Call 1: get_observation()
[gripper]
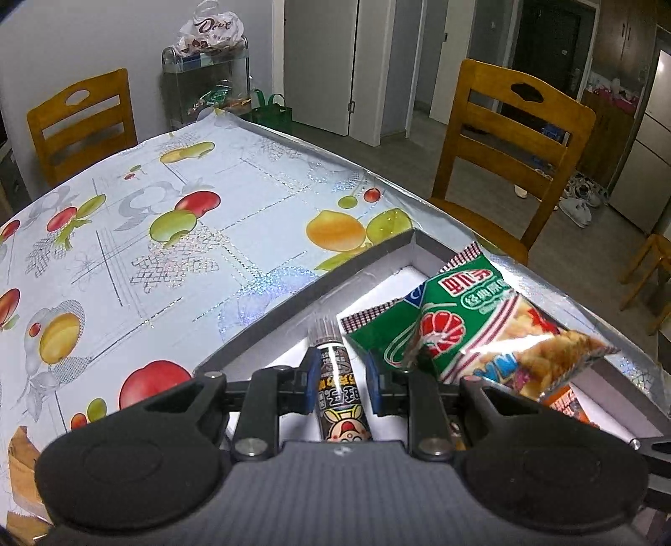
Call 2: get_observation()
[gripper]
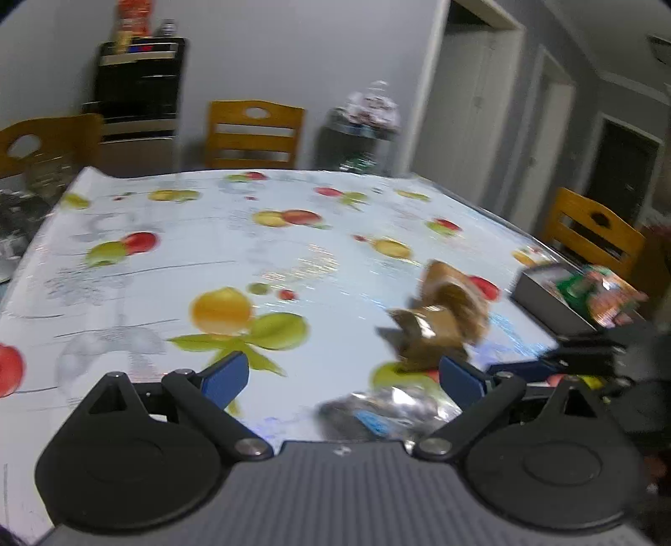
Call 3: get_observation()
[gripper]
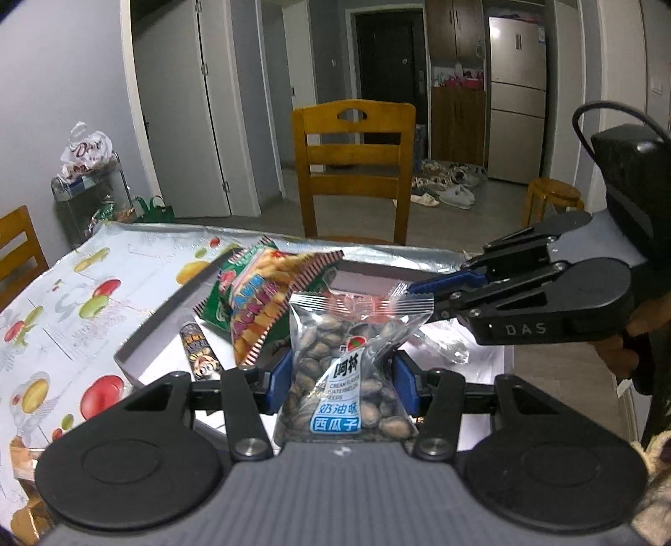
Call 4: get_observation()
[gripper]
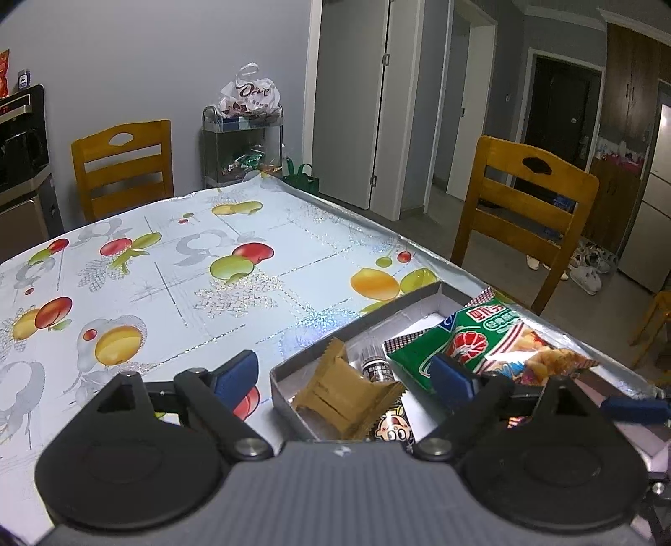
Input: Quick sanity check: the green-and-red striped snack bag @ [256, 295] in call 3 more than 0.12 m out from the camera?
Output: Yes
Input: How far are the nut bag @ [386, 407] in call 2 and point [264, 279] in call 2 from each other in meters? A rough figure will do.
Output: Measured point to point, the nut bag @ [386, 407] in call 2 and point [264, 279] in call 2 are 0.17 m apart.
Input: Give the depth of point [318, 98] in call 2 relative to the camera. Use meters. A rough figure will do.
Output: Seen from the camera, point [318, 98] in call 2 lies at a depth of 1.35 m.
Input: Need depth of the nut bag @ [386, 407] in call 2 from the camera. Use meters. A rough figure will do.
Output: The z-distance from the camera to the nut bag @ [386, 407] in call 2 is 0.17 m.
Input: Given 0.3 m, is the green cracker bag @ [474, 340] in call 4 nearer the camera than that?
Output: Yes
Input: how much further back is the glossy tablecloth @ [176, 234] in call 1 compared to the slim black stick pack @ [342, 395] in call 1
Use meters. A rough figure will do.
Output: Measured from the camera, the glossy tablecloth @ [176, 234] in call 1 sits behind the slim black stick pack @ [342, 395] in call 1 by 0.11 m.
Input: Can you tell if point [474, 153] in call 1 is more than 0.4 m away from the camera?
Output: Yes
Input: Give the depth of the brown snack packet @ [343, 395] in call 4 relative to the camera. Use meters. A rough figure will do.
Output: The brown snack packet @ [343, 395] in call 4 is at a depth of 0.18 m.
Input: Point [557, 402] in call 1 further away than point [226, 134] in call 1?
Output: No
